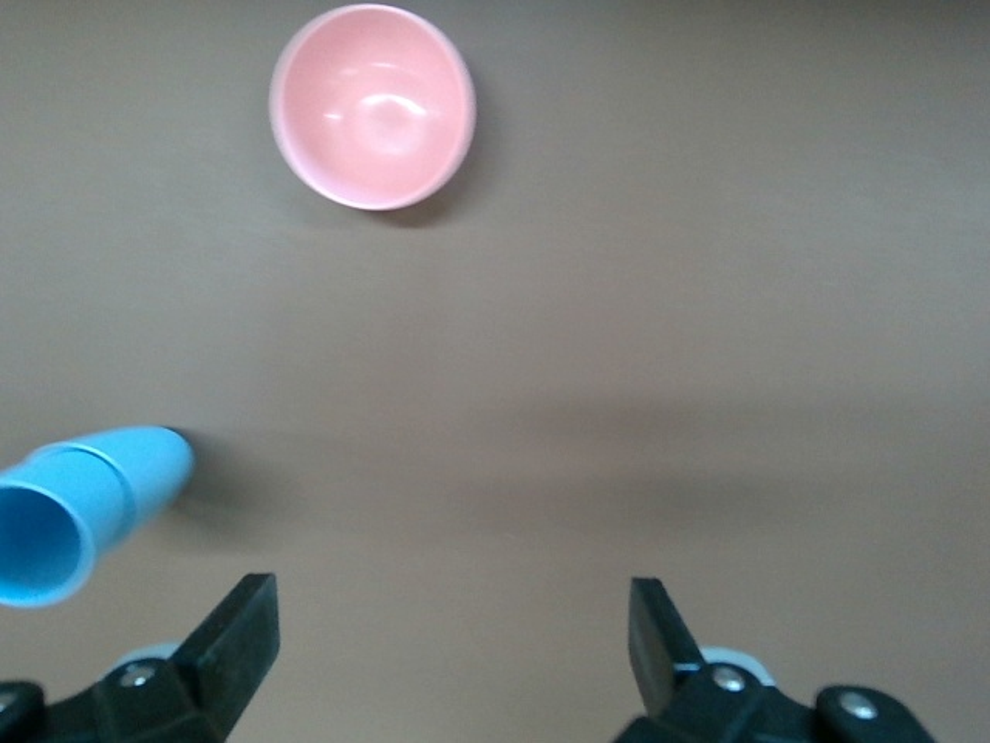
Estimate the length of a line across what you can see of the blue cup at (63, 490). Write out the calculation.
True size ≈ 7.7 cm
Edges: (30, 455), (115, 545)
Size in pixels = sqrt((115 - 30)^2 + (545 - 455)^2) = 124 px
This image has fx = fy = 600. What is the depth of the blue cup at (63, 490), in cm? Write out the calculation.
Distance from the camera = focal length * true size / size in pixels = 600 * 7.7 / 124 = 37.3 cm
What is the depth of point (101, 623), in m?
0.52
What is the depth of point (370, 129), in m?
0.45
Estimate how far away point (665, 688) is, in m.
0.12
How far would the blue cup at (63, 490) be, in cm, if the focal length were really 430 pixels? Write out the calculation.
Distance from the camera = focal length * true size / size in pixels = 430 * 7.7 / 124 = 26.7 cm
